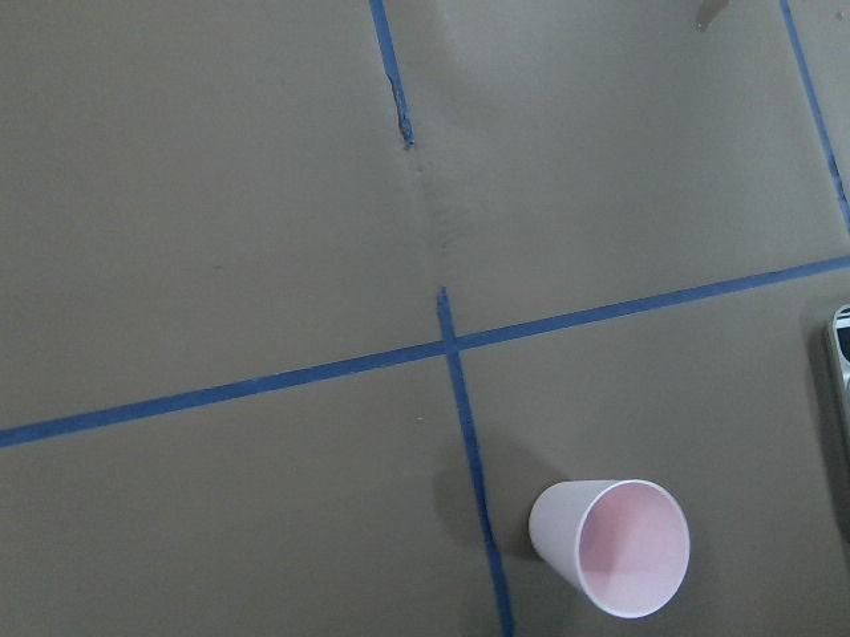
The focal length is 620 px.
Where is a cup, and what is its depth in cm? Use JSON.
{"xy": [615, 536], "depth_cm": 43.1}
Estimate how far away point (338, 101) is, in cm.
43.1
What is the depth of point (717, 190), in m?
0.51
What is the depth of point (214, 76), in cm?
40.9
